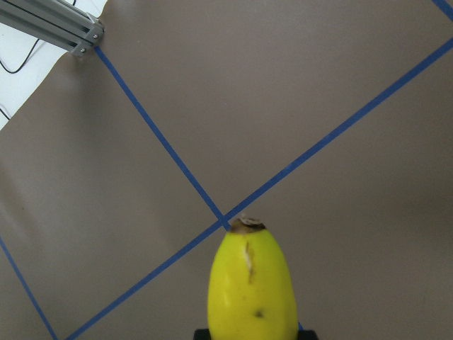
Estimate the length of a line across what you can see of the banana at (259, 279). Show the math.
Physical size ~ 3.6 cm
Edges: (209, 279), (290, 279)
Apparent size = 290 - 209 = 81 px
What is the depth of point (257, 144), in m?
0.47
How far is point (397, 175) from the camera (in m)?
0.41
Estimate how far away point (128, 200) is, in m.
0.54
